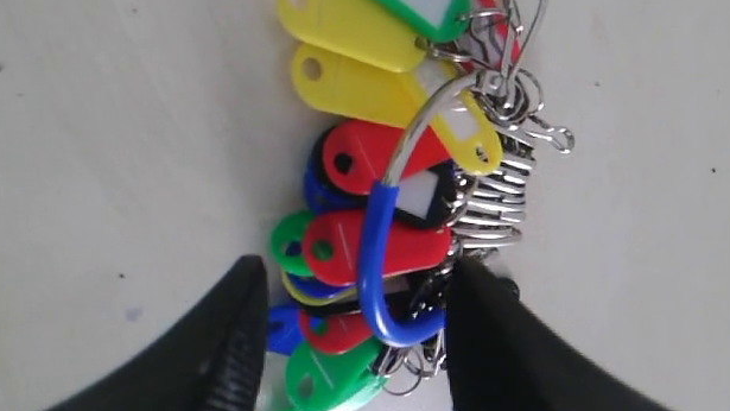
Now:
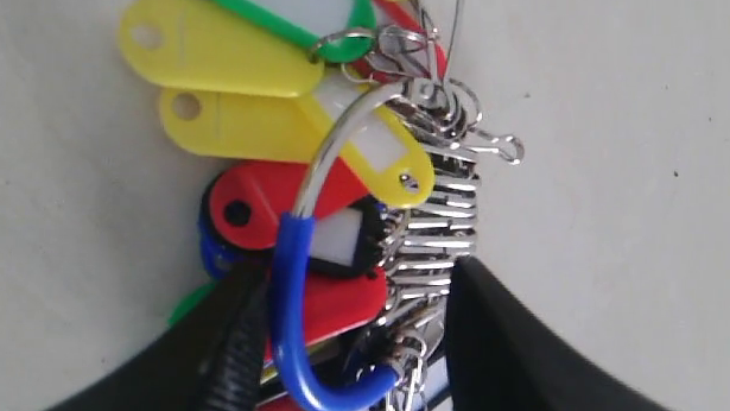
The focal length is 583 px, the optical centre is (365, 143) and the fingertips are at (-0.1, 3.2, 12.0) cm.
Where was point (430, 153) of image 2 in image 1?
[498, 132]
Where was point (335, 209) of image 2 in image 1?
[425, 166]
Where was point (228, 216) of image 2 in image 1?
[336, 164]
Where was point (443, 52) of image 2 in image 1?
[518, 48]
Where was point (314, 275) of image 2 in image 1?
[396, 220]
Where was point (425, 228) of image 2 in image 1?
[485, 196]
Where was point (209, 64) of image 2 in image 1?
[340, 30]
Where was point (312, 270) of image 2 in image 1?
[395, 216]
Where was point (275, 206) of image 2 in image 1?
[373, 162]
